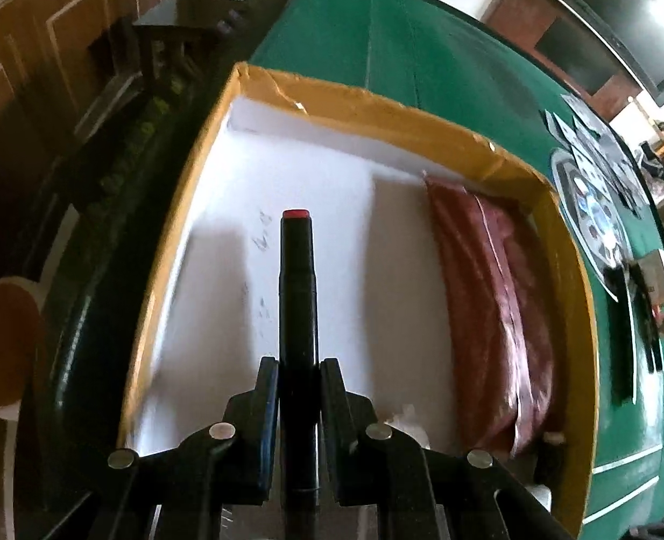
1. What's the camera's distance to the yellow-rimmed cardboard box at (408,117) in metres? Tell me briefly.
It's 0.163 m away.
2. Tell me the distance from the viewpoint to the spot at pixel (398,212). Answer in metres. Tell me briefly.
Depth: 0.181 m.
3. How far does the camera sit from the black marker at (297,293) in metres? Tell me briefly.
Somewhere near 0.120 m.
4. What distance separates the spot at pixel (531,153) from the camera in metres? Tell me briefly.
Maybe 0.281 m.
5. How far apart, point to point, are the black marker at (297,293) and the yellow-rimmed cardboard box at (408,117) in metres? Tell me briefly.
Roughly 0.115 m.
